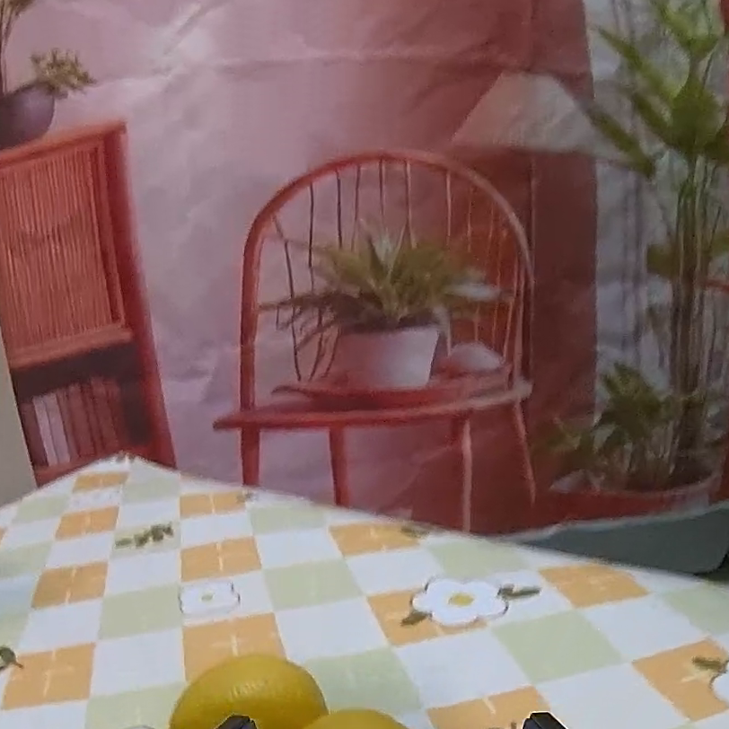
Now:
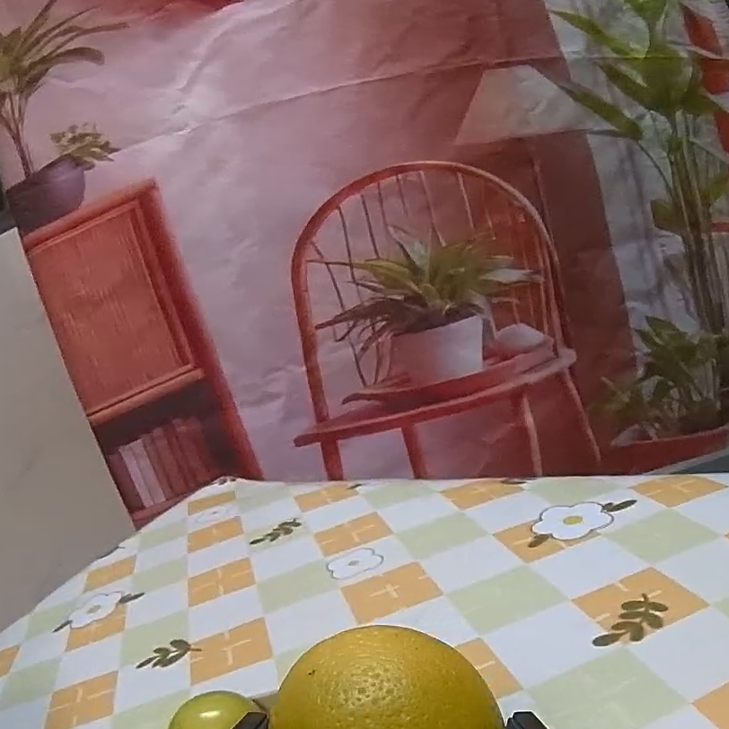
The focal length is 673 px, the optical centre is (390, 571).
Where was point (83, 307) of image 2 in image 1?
[25, 243]
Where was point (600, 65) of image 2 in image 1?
[628, 93]
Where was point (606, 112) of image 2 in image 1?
[622, 142]
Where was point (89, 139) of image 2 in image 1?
[68, 67]
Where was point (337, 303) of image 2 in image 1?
[287, 286]
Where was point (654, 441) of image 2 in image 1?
[596, 492]
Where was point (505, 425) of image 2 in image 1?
[440, 447]
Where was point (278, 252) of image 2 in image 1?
[237, 221]
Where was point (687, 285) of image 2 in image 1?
[666, 337]
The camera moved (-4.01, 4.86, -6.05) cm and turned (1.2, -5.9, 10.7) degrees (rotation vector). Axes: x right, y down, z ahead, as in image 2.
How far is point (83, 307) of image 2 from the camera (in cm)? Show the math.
In image 1: (25, 243)
Lens distortion: too large to triangulate
Estimated depth ~ 82.3 cm
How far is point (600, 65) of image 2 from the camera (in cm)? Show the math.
In image 1: (628, 93)
Lens distortion: too large to triangulate
Estimated depth ~ 81.3 cm
